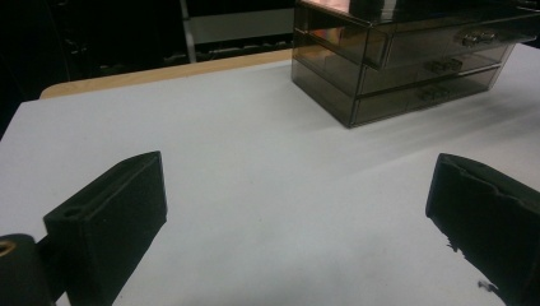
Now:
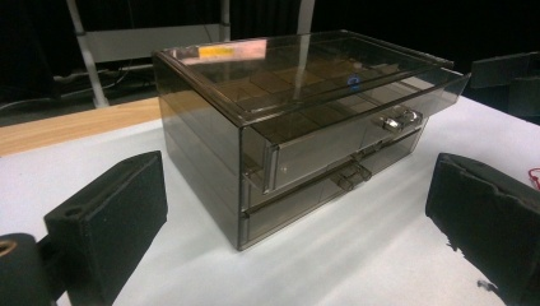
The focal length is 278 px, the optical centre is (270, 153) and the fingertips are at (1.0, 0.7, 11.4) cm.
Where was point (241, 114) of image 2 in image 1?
[369, 21]
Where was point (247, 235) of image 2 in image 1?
[356, 116]
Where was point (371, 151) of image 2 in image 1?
[451, 73]
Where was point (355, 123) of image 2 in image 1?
[442, 32]
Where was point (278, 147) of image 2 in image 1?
[392, 35]
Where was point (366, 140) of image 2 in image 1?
[447, 50]
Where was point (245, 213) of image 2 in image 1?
[358, 97]
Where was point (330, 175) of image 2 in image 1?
[416, 87]
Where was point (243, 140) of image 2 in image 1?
[369, 37]
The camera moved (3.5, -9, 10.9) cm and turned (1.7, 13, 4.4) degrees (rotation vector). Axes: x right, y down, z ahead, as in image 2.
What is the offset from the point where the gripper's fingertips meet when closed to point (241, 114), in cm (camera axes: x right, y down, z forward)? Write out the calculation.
Match in image 1: (369, 21)
Lens distortion: small
Corrected for the turn = (369, 21) rotated by (-1.7, -13, -4.4) degrees = (292, 33)
Shift in y = 33 − 114 = -81 px
Pixels from centre = 33 − 153 = -120 px
Depth = (focal length × move down − pixels from centre × move ahead) ÷ shift = (278 × (-9) − (-120) × 10.9) ÷ (-81) = (-2502 − (-1308)) ÷ (-81) = -1194 ÷ (-81) = 14.7 cm
Right of the camera = (x − centre x) × depth ÷ focal length = (241 − 270) × 14.7 ÷ 278 = -1.5 cm
Down from the camera = (y − centre y) × depth ÷ focal length = (114 − 153) × 14.7 ÷ 278 = -2.1 cm
Offset = (right, down, depth) − fingertips = (-1.5, -2.1, 14.7) − (1.0, 0.7, 11.4) = (-2.5, -2.8, 3.3) cm
Between the fingers? no
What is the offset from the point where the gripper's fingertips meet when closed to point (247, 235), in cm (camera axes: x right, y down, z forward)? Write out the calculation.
Match in image 1: (356, 116)
Lens distortion: small
Corrected for the turn = (356, 116) rotated by (-1.7, -13, -4.4) degrees = (288, 122)
Shift in y = 122 − 235 = -113 px
Pixels from centre = 122 − 153 = -31 px
Depth = (focal length × move down − pixels from centre × move ahead) ÷ shift = (278 × (-9) − (-31) × 10.9) ÷ (-113) = (-2502 − (-337.9)) ÷ (-113) = -2164.1 ÷ (-113) = 19.2 cm
Right of the camera = (x − centre x) × depth ÷ focal length = (247 − 270) × 19.2 ÷ 278 = -1.6 cm
Down from the camera = (y − centre y) × depth ÷ focal length = (235 − 153) × 19.2 ÷ 278 = 5.7 cm
Offset = (right, down, depth) − fingertips = (-1.6, 5.7, 19.2) − (1.0, 0.7, 11.4) = (-2.6, 5.0, 7.8) cm
Between the fingers? no
